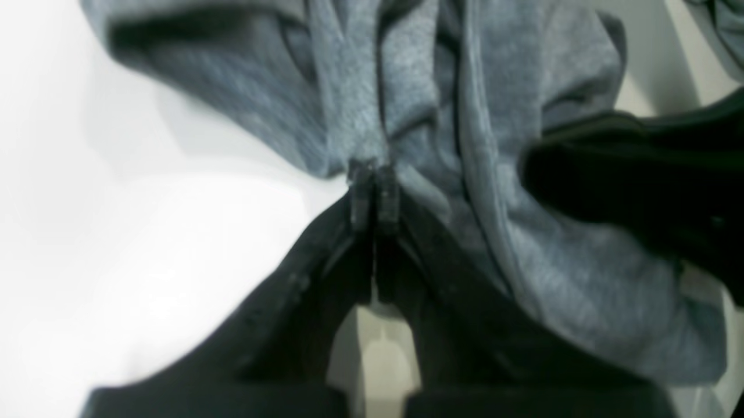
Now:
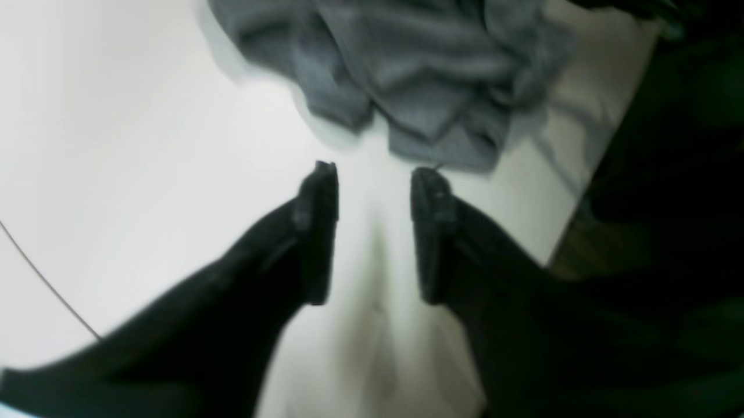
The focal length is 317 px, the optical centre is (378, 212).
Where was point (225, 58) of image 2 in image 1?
[265, 176]
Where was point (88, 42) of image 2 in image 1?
[13, 120]
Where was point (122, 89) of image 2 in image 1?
[45, 230]
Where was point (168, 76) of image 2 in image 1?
[148, 207]
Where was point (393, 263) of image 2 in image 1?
out of view
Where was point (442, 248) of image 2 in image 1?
on the gripper
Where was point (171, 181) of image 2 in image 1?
out of view
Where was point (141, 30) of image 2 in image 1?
[124, 106]
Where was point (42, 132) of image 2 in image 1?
out of view
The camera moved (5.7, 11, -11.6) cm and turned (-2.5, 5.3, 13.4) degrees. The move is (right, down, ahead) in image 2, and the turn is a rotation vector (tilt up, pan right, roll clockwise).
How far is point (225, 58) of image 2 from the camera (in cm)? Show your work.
Same point in image 1: (265, 176)
Lens distortion: small
Without the rotation = (265, 176) rotated by (2.5, -5.3, -13.4) degrees = (223, 192)
Disparity in y = 192 - 58 = 134 px
Pixels from centre = 192 - 212 = -20 px
Depth = (focal length * move down - pixels from centre * move ahead) / disparity = (317 * 11 - (-20) * (-11.6)) / 134 = (3487 - 232) / 134 = 3255 / 134 = 24.3 cm
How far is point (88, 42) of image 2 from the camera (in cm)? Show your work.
Same point in image 1: (13, 120)
Lens distortion: too large to triangulate
Depth by eye: about 20.8 cm
